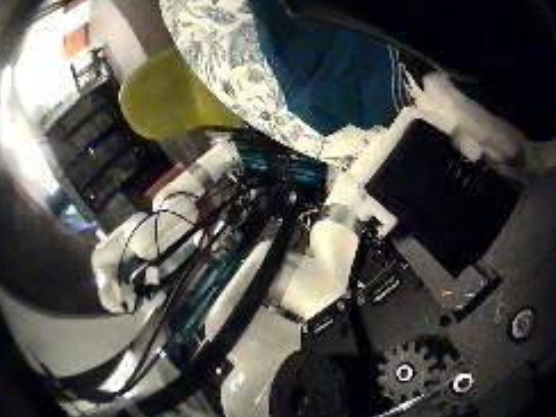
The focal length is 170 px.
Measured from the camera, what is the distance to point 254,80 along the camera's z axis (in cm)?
28.0

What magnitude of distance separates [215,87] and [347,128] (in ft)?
1.036

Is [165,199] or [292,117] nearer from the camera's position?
[292,117]

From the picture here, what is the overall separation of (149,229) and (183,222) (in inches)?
3.65

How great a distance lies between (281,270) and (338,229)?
0.123 m

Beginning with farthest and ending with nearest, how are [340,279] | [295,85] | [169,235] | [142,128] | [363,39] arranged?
[142,128] → [169,235] → [340,279] → [295,85] → [363,39]

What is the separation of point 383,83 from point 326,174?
0.314 m

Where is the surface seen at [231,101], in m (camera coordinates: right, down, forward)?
(-0.112, -0.242, 0.349)

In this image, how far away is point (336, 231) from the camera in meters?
0.298

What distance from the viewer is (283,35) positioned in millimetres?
161

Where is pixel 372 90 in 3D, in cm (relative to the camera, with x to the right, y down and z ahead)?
(10.6, -13.4, 15.2)

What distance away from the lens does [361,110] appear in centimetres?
17.5

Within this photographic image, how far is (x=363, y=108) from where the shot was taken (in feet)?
0.563

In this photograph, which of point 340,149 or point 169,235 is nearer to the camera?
point 340,149

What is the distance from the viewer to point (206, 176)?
53.3 centimetres

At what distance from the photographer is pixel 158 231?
0.387m

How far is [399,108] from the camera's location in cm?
13.6

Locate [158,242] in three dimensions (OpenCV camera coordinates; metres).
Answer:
(-0.300, 0.090, 0.387)

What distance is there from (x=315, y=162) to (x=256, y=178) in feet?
0.924

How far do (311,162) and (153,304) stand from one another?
1.904 ft

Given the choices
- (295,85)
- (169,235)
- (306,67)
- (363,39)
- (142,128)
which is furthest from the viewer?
(142,128)

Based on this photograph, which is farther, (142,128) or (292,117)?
(142,128)

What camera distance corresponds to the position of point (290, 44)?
16.9 centimetres
